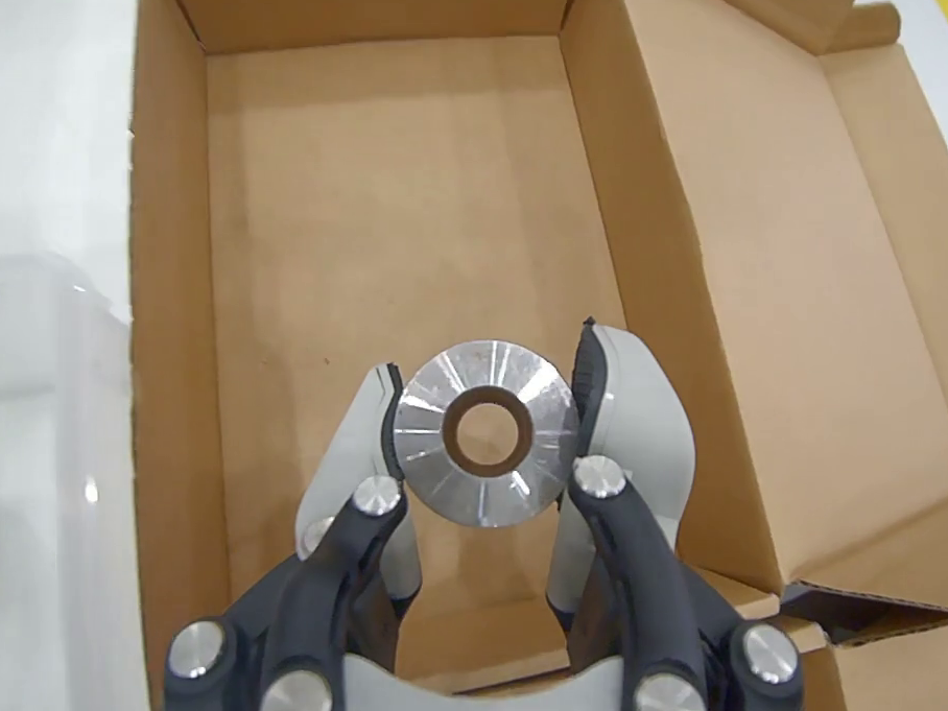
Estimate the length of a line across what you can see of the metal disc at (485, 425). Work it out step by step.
Physical size ≈ 4.2 cm
Opposite edges: (485, 340), (485, 526)
Apparent size = 526 - 340 = 186 px
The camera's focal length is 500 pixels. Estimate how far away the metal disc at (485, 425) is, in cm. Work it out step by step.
Depth = focal length · physical size / apparent size = 500 · 4.2 / 186 = 11.3 cm
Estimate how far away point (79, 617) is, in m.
0.202
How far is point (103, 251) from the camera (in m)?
0.242
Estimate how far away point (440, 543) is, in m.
0.228
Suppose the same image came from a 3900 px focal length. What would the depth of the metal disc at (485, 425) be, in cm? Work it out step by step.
Depth = focal length · physical size / apparent size = 3900 · 4.2 / 186 = 88.1 cm
